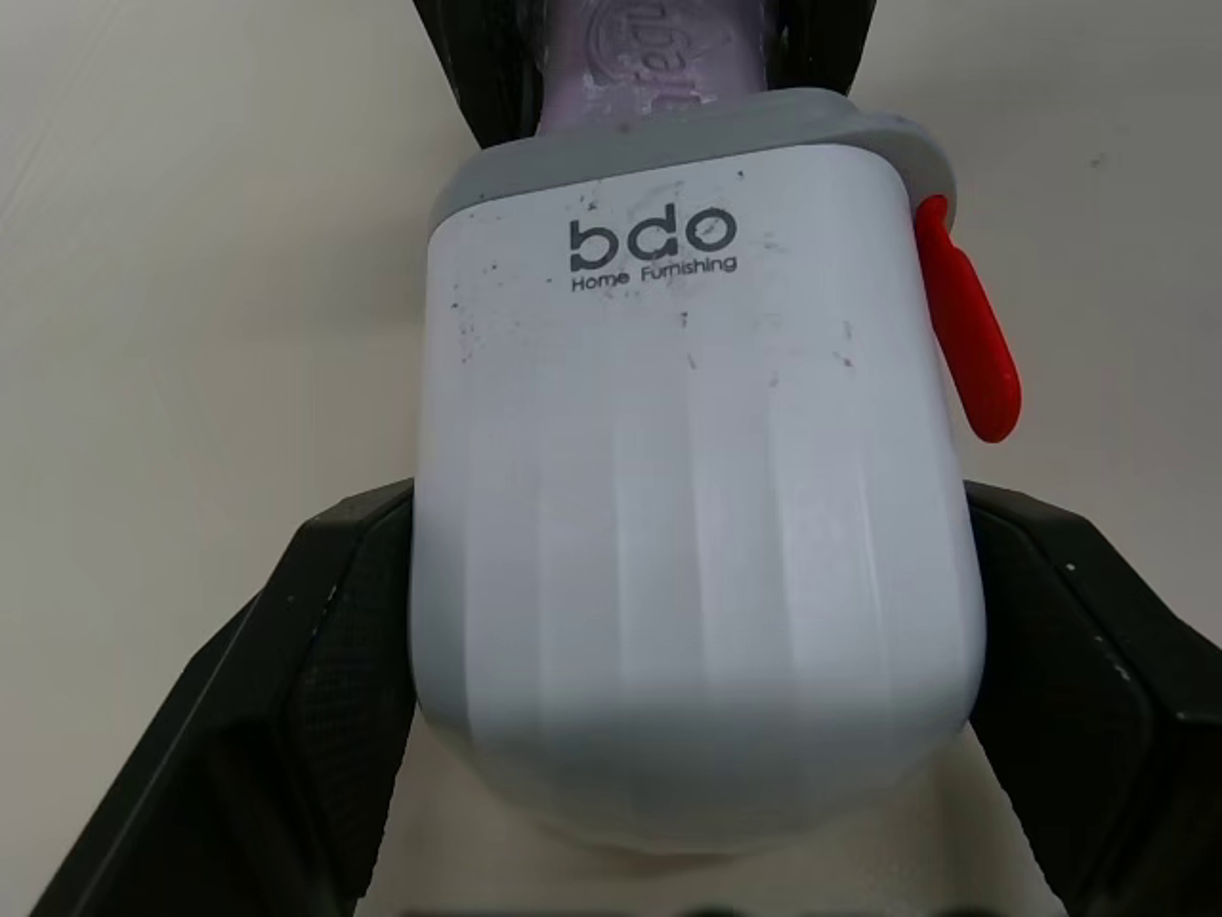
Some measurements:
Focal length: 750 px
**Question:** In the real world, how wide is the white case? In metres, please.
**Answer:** 0.057

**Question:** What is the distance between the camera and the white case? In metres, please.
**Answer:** 0.067

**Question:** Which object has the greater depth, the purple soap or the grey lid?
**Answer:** purple soap

